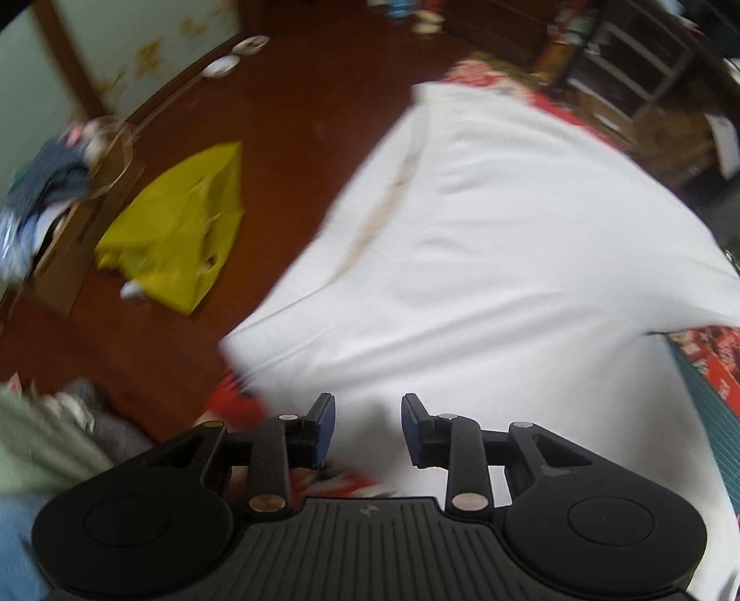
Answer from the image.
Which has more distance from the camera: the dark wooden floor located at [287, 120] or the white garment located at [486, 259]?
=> the dark wooden floor
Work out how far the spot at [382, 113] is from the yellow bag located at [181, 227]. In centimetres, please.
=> around 75.7 centimetres
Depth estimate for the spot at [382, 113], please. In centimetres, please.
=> around 98.6 centimetres
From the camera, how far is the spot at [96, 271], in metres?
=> around 0.733 metres
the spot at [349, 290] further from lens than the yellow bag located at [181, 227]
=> nope
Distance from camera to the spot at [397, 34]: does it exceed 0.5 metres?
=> yep
